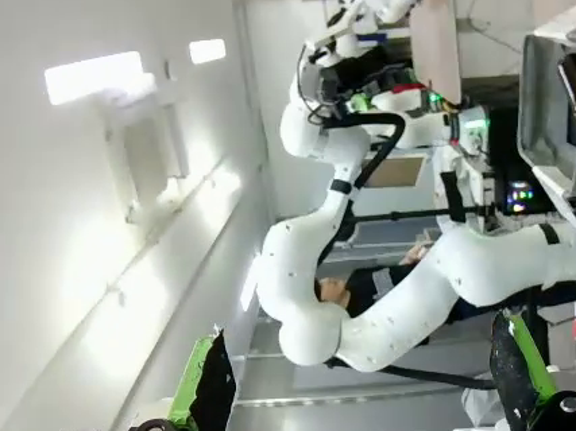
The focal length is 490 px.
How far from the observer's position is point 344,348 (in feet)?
2.690

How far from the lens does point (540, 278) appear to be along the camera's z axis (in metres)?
0.712

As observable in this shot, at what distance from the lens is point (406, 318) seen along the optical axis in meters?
0.769

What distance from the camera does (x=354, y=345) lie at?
810 millimetres

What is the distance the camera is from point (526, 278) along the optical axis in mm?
709

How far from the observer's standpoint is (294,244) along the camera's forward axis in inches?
34.51
